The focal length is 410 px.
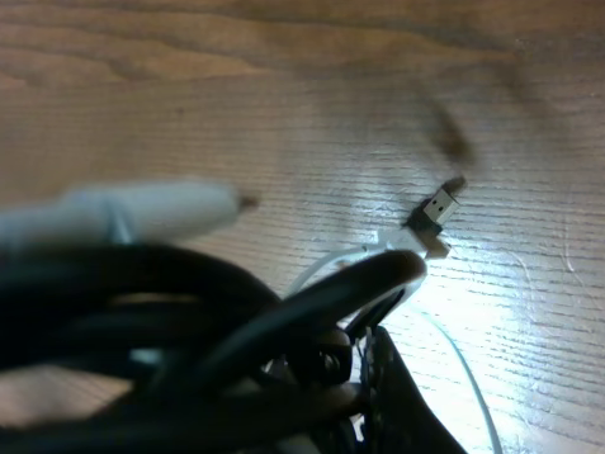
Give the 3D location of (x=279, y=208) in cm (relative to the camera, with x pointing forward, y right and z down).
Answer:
(21.7, -1.2, -1.0)

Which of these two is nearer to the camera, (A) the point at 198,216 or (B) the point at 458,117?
(B) the point at 458,117

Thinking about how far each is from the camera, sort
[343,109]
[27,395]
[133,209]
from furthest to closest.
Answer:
1. [27,395]
2. [133,209]
3. [343,109]

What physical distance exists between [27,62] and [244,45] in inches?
6.59

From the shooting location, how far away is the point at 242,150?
216 millimetres

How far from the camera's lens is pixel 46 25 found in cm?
25.2

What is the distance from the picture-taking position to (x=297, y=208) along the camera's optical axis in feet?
0.697

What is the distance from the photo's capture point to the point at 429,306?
19.6 centimetres

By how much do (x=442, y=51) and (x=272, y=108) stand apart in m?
0.082

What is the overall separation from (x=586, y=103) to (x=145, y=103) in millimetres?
214

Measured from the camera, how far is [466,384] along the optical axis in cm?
20.0

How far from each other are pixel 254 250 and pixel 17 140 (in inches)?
8.03

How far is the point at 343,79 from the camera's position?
0.587ft

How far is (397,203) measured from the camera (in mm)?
186

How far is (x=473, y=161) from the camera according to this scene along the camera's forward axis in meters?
0.165

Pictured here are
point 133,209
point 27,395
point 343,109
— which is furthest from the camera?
point 27,395

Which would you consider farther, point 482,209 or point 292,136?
point 292,136

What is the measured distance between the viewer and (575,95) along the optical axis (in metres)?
0.141

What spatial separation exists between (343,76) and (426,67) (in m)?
0.036

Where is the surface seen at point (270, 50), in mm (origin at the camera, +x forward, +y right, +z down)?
(190, -14, -82)

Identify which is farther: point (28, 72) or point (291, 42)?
point (28, 72)

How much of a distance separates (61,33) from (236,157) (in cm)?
13.6

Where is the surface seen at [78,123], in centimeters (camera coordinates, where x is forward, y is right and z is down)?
(26.8, -14.2, -6.6)
